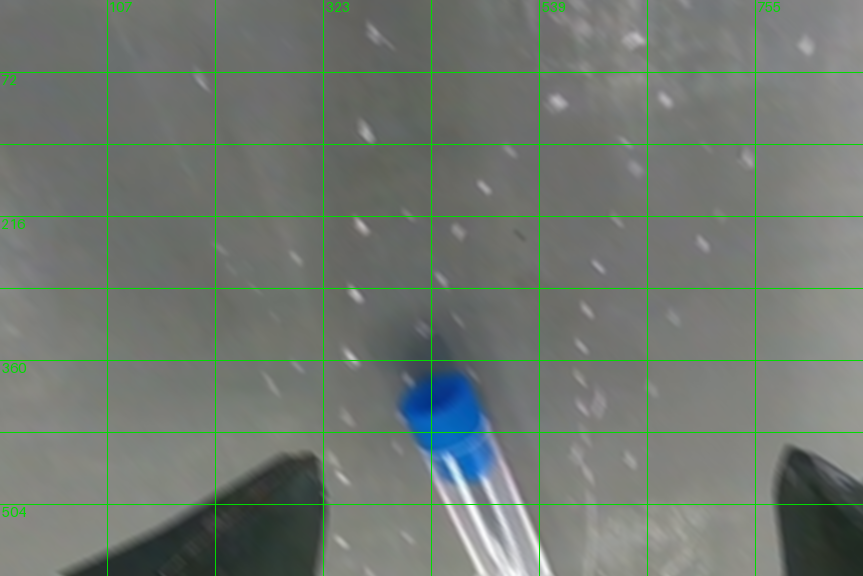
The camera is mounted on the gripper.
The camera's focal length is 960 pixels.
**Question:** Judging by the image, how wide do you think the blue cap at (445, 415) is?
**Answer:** From the image, the width of the blue cap at (445, 415) is estimated at 0.012 m.

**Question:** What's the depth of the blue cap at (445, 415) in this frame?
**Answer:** By my estimate, the blue cap at (445, 415) is 0.163 m from the camera.

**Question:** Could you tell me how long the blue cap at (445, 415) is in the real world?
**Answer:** The length of the blue cap at (445, 415) is about 0.019 m.

